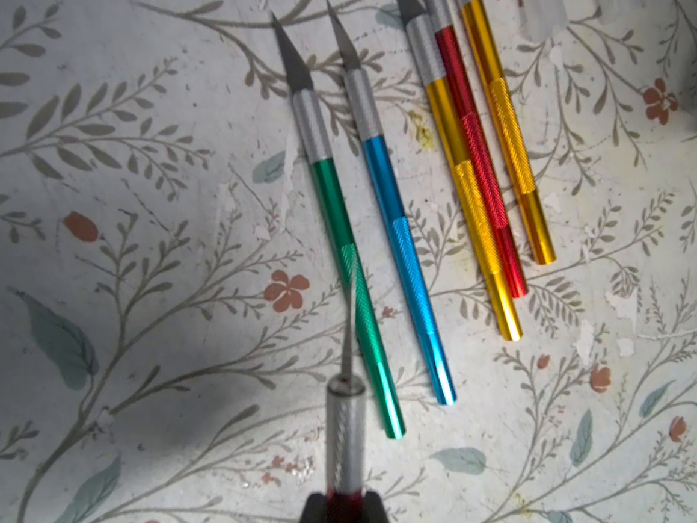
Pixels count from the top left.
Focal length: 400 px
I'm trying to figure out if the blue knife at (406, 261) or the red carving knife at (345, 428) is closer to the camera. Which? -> the red carving knife
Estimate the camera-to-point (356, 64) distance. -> 0.14 m
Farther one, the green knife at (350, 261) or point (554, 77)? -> point (554, 77)
